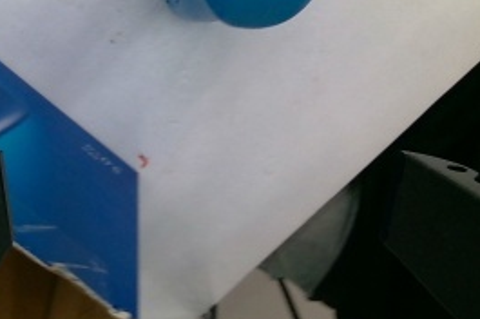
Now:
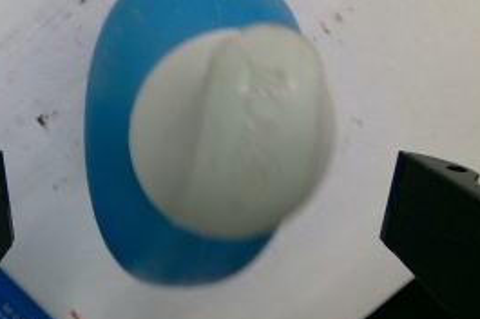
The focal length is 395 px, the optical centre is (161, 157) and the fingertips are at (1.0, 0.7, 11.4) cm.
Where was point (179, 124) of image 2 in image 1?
out of view
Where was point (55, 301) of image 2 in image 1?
[124, 147]
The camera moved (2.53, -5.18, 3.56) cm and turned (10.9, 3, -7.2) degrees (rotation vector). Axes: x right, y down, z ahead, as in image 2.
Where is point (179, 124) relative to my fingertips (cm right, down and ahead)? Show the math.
Match in image 1: out of view, so can't triangulate
Depth by eye ≈ 11.1 cm
Right of the camera = (x − centre x) × depth ÷ focal length = (179 − 161) × 11.1 ÷ 395 = 0.5 cm
Down from the camera = (y − centre y) × depth ÷ focal length = (124 − 157) × 11.1 ÷ 395 = -0.9 cm
Offset = (right, down, depth) − fingertips = (0.5, -0.9, 11.1) − (1.0, 0.7, 11.4) = (-0.5, -1.6, -0.3) cm
Is that point where the fingertips would close? maybe
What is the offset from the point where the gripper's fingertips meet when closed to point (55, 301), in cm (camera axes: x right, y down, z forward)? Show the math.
Match in image 1: (124, 147)
Lens distortion: small
Without the rotation = (124, 147) rotated by (-10.9, -3, 7.2) degrees = (99, 217)
Shift in y = 217 − 301 = -84 px
Pixels from centre = 217 − 157 = 60 px
Depth = (focal length × move down − pixels from centre × move ahead) ÷ shift = (395 × (-5.18) − 60 × 3.56) ÷ (-84) = (-2046.1 − 213.6) ÷ (-84) = -2259.7 ÷ (-84) = 26.9 cm
Right of the camera = (x − centre x) × depth ÷ focal length = (55 − 161) × 26.9 ÷ 395 = -7.2 cm
Down from the camera = (y − centre y) × depth ÷ focal length = (301 − 157) × 26.9 ÷ 395 = 9.8 cm
Offset = (right, down, depth) − fingertips = (-7.2, 9.8, 26.9) − (1.0, 0.7, 11.4) = (-8.2, 9.1, 15.5) cm
Is that point where the fingertips would close? no
